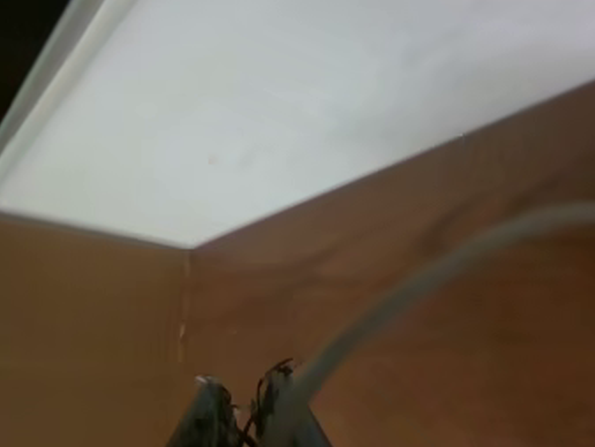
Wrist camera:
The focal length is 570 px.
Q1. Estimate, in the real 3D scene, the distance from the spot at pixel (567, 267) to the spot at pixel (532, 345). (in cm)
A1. 7.0 centimeters.

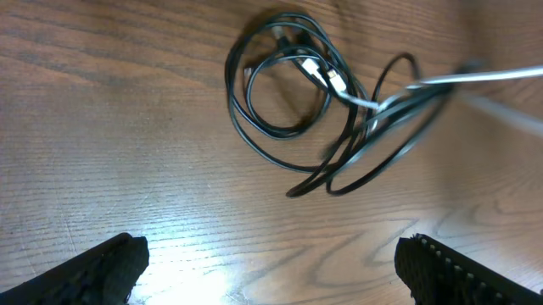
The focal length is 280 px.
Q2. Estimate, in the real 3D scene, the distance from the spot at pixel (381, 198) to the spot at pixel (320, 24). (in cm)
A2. 23.4 centimeters.

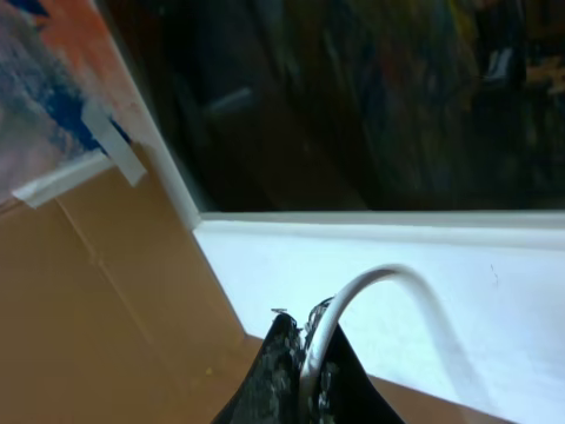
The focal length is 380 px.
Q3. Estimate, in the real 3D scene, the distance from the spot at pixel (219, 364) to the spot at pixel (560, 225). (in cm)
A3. 86.7 centimeters.

